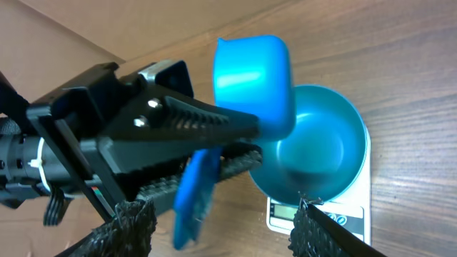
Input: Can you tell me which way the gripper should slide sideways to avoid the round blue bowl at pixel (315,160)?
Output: Left.
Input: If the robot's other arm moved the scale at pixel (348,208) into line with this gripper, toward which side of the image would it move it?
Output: Left.
